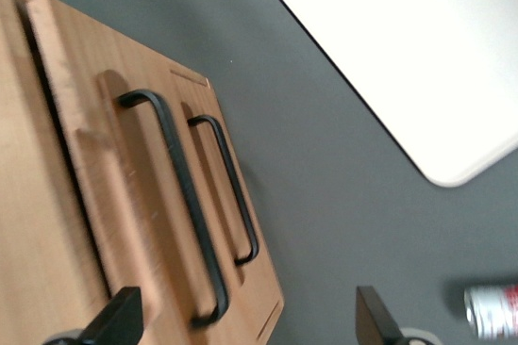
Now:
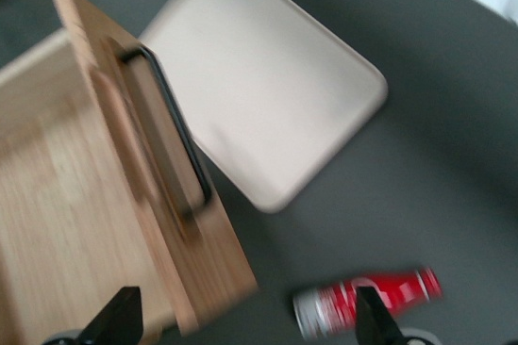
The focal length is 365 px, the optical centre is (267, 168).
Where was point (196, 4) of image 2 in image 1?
out of view
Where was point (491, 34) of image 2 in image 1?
out of view
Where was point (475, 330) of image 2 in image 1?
out of view
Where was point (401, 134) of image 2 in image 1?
out of view
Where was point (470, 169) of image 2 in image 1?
out of view
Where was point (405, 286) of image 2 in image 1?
out of view
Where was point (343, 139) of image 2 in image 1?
out of view
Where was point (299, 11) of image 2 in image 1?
out of view
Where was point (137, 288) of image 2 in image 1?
on the gripper
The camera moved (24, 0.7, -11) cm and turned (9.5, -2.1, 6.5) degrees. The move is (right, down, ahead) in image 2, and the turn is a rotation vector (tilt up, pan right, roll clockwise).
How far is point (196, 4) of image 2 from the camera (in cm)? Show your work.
In image 1: out of view, so can't triangulate
Depth by eye ≈ 60.8 cm
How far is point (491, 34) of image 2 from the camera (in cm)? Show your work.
In image 1: out of view, so can't triangulate
Depth by eye ≈ 48.8 cm
